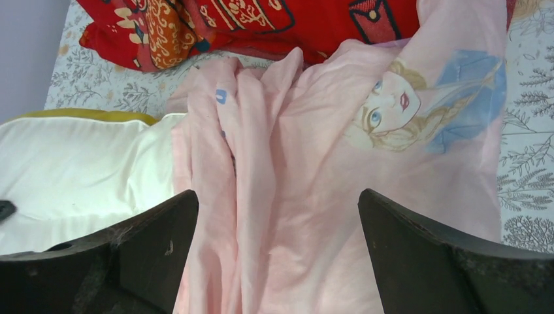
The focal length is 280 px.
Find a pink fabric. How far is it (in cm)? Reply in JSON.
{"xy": [285, 119], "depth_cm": 25.8}
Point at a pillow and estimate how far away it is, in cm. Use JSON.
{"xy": [87, 176], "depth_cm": 29.2}
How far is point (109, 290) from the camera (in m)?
0.073
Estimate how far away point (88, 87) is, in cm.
57.7
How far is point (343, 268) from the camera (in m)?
0.213
